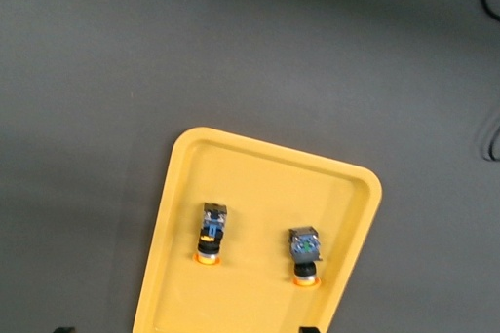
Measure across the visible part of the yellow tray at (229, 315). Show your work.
True size ≈ 26.3 cm
Edge pixels: (153, 234), (345, 283)
Size in pixels = √((345 - 153)² + (283 - 234)²) = 198 px
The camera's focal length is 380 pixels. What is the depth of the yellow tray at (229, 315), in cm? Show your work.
Depth = focal length × true size / size in pixels = 380 × 26.3 / 198 = 50.5 cm
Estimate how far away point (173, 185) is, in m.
0.460
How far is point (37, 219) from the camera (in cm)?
50.8
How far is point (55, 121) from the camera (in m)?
0.468
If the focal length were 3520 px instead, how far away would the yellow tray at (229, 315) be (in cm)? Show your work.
Depth = focal length × true size / size in pixels = 3520 × 26.3 / 198 = 467.6 cm
